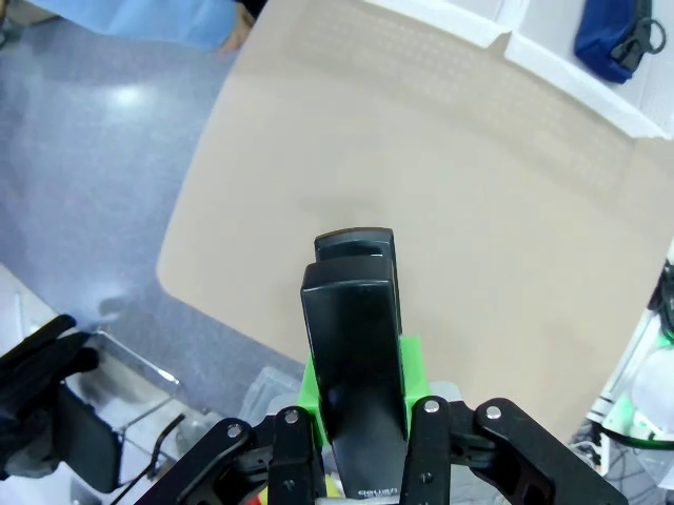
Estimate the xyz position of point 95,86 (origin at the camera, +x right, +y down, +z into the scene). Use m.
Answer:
(-1.135, -0.800, 1.399)

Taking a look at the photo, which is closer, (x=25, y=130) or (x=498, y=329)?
(x=498, y=329)

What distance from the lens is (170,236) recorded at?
44.4cm

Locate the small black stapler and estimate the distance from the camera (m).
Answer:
(353, 337), 0.110 m

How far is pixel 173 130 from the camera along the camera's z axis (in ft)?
4.51

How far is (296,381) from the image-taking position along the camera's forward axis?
4.672 ft

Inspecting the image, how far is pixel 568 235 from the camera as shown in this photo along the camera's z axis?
0.39 metres

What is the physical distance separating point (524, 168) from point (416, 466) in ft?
1.27

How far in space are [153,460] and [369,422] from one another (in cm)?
163.9

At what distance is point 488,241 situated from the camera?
0.40 m

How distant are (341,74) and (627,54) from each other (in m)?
0.32

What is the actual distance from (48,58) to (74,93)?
385mm

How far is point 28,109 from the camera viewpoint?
147.0 centimetres

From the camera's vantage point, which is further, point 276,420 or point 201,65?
point 201,65

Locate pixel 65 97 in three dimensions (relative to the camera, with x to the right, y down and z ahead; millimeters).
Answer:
(-1353, -798, 1428)

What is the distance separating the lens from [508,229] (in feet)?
1.29

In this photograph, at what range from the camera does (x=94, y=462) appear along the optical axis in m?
1.18

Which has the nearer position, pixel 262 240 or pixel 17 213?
pixel 262 240
